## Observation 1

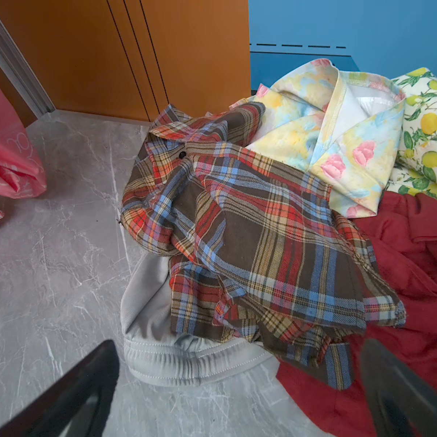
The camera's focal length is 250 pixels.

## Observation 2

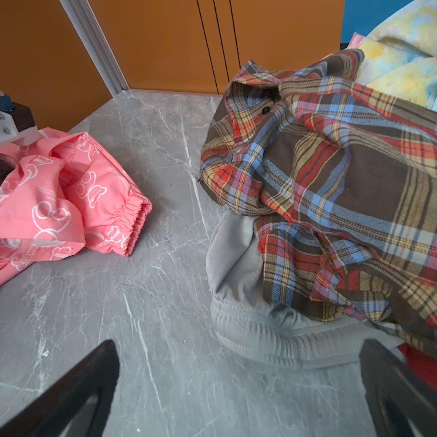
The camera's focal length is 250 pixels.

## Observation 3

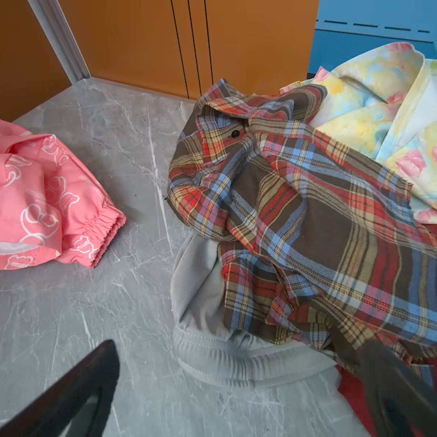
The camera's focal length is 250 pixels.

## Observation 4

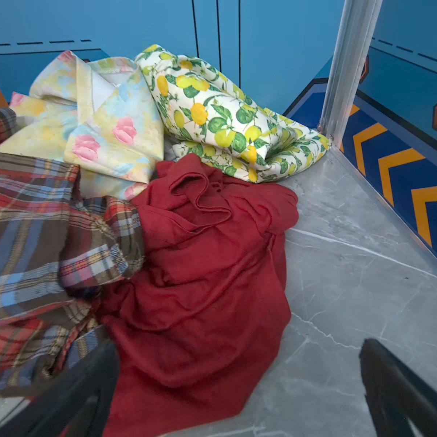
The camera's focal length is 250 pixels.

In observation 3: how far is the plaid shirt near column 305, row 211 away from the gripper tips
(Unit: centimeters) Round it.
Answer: about 13 centimetres
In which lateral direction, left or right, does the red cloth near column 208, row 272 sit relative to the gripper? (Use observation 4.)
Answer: left
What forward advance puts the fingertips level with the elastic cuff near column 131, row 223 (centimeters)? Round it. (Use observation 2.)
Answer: about 22 centimetres
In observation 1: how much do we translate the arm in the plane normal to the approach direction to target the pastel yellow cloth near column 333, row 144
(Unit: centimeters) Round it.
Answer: right: 13 centimetres, up: 2 centimetres
